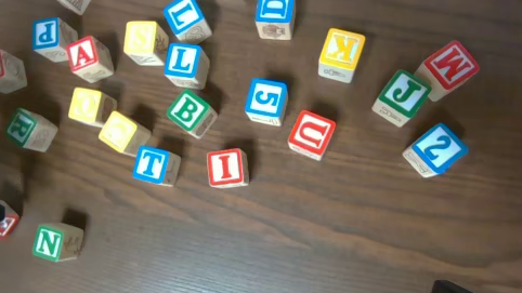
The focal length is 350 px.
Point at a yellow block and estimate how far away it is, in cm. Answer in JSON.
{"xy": [343, 44], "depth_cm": 28.3}
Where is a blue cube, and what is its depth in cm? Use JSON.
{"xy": [266, 102], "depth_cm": 29.3}
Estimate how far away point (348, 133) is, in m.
0.308
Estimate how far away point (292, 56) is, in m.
0.321
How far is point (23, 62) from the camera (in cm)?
38.1
